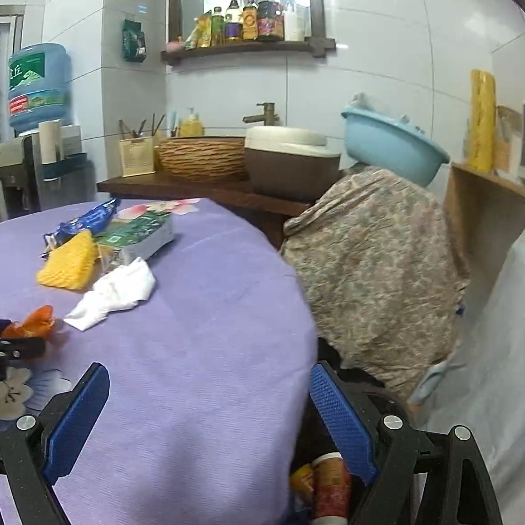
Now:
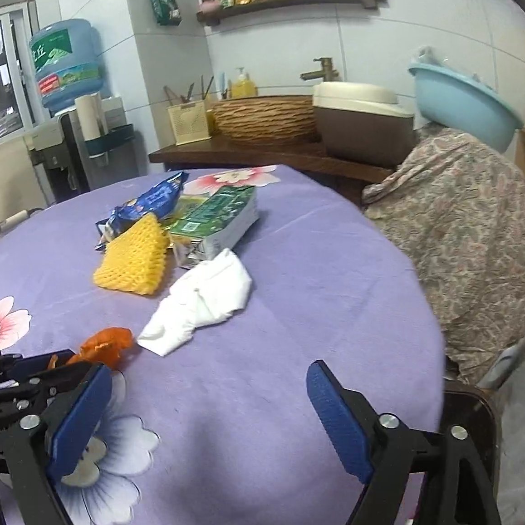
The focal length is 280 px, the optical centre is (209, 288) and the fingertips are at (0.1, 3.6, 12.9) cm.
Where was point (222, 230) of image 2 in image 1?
[138, 243]
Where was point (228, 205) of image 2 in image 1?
[146, 225]
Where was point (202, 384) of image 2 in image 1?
[109, 348]
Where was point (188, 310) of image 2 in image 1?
[104, 298]
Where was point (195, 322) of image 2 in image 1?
[108, 307]
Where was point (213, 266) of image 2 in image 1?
[127, 268]
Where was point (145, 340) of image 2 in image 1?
[70, 318]
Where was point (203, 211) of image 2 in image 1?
[125, 229]
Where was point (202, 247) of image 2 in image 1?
[121, 255]
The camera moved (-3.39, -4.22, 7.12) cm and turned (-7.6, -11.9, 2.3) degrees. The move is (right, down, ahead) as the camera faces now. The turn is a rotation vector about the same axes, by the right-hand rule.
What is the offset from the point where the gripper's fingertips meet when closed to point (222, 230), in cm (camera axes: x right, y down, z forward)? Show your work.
Same point in image 1: (138, 243)
Lens distortion: too large to triangulate
Estimated depth ≈ 26.5 cm
Right of the camera = (x - centre x) · depth / focal length = (222 - 209) · 26.5 / 280 = 1.2 cm
Down from the camera = (y - centre y) · depth / focal length = (230 - 288) · 26.5 / 280 = -5.5 cm
Offset = (right, down, depth) - fingertips = (1.2, -5.5, 26.5) - (0.1, 3.6, 12.9) = (1.1, -9.1, 13.6) cm
Between the fingers? no
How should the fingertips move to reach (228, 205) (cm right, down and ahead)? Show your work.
Same point in image 1: (146, 225)
Lens distortion: too large to triangulate
Estimated depth ≈ 28.4 cm
Right of the camera ≈ 2.1 cm
Down from the camera ≈ -8.7 cm
Offset = (right, down, depth) - fingertips = (2.1, -8.7, 28.4) - (0.1, 3.6, 12.9) = (2.0, -12.3, 15.5) cm
Between the fingers? no
